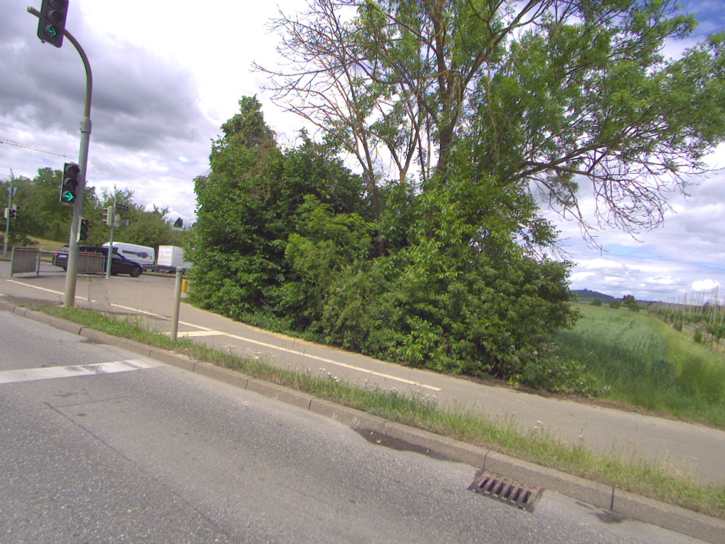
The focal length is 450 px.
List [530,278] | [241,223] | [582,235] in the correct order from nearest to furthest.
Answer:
[582,235], [530,278], [241,223]

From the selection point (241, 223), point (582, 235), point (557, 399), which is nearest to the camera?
point (557, 399)

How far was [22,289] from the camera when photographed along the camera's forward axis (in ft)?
42.5

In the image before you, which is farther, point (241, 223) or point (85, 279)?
point (85, 279)

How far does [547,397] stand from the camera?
913 cm

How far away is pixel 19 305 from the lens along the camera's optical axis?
9.00 metres

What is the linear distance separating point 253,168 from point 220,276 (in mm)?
3374

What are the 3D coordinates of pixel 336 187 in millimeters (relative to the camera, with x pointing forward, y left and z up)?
(13620, 791, 2476)

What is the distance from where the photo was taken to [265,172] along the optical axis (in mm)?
14504

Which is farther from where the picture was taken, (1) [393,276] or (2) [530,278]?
(1) [393,276]

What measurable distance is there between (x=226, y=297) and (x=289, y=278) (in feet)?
6.66

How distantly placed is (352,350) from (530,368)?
13.7 ft

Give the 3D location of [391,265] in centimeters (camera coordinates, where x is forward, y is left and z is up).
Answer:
(1191, -77, 15)

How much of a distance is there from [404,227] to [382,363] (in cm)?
381

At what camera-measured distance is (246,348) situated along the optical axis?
904cm

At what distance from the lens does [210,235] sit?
1468cm

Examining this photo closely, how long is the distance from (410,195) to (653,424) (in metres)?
8.73

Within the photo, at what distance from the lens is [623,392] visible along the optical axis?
396 inches

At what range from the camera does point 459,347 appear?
33.0 feet

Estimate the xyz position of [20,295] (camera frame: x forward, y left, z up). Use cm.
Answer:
(1162, 904, -59)

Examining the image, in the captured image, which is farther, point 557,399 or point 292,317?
point 292,317

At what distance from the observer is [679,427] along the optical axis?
27.2ft

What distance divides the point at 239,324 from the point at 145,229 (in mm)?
38806
